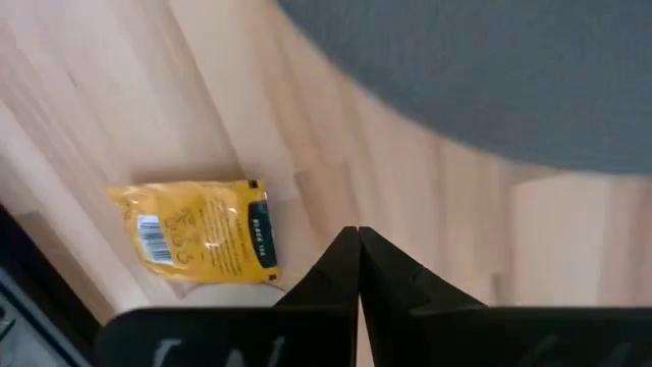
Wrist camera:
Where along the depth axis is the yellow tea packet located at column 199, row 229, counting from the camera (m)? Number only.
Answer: 0.159
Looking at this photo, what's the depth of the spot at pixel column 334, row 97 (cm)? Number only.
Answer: 13.5
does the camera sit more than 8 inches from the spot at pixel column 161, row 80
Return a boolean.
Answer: False
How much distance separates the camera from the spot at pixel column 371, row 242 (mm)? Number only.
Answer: 93
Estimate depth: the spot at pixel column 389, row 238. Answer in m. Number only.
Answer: 0.164
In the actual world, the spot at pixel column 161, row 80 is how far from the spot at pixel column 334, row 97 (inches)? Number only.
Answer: 2.9
